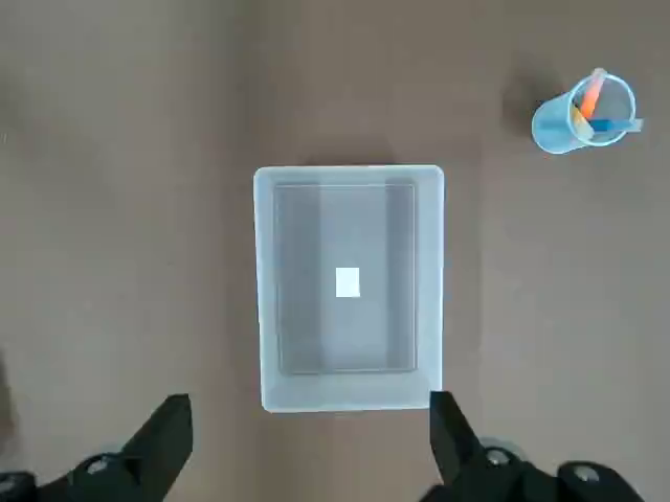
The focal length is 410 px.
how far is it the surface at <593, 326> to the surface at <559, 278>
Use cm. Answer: Roughly 9.7 centimeters
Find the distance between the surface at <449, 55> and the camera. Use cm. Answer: Roughly 59.0 centimeters
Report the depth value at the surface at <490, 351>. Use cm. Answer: Roughly 63.4 centimeters
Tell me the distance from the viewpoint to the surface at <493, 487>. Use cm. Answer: Roughly 8.5 centimeters
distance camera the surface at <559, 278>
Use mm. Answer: Roughly 625 millimeters
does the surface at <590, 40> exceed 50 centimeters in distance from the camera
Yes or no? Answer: Yes
